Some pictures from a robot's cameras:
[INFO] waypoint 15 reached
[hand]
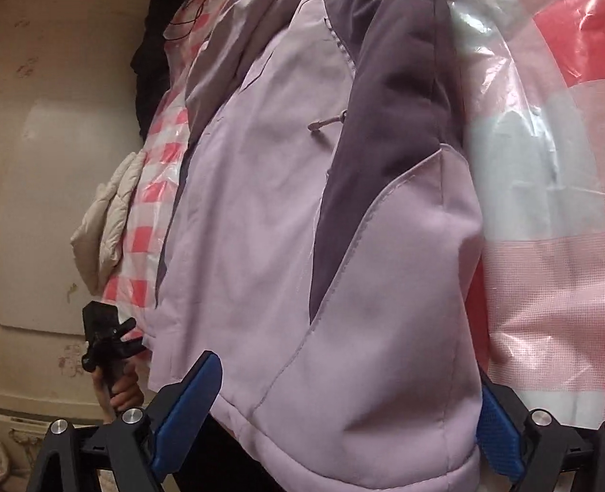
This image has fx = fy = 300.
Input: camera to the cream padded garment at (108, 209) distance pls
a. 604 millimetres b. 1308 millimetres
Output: a
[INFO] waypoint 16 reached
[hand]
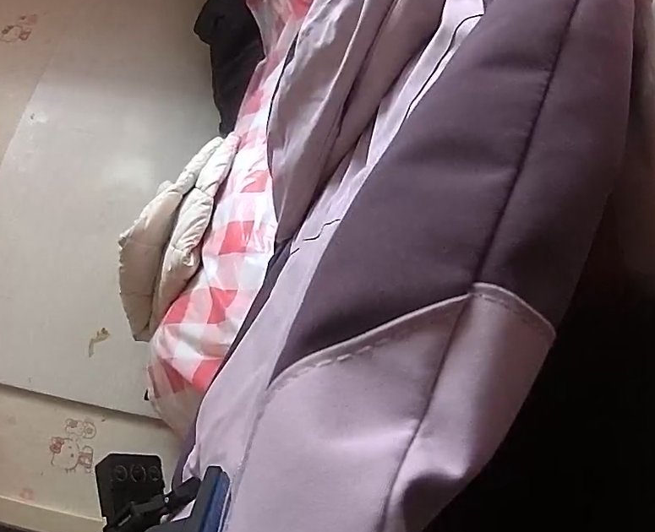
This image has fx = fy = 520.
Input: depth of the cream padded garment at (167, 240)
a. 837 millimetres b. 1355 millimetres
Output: a
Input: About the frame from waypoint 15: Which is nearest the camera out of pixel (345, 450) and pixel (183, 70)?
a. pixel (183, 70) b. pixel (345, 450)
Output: b
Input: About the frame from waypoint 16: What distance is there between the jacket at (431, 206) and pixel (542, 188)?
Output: 20 millimetres
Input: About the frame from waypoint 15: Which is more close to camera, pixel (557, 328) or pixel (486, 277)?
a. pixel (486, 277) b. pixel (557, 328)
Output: b
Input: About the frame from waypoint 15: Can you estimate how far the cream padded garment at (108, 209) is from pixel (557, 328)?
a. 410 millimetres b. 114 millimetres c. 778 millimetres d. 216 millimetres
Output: c
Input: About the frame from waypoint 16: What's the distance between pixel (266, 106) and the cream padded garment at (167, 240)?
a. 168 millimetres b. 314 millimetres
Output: b
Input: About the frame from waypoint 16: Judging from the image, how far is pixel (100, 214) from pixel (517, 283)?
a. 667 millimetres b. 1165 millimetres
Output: b
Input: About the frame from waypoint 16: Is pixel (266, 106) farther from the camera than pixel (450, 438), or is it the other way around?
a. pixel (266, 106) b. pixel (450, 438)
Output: a
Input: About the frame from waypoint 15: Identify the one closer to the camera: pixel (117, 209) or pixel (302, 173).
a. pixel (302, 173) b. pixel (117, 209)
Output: a
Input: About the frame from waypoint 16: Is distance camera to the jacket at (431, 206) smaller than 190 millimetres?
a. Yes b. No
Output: a
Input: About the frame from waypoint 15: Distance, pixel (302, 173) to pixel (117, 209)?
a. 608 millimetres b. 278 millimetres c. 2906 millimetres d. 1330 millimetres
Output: a
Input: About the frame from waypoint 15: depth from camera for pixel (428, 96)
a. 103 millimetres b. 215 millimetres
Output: a
